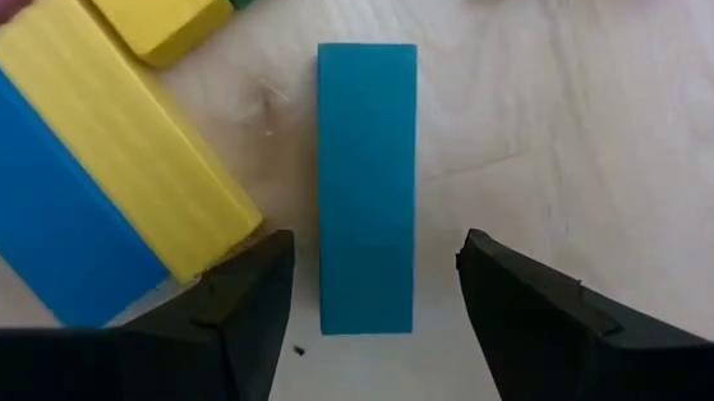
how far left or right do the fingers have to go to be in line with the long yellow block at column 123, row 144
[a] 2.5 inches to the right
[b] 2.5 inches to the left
[b] 2.5 inches to the left
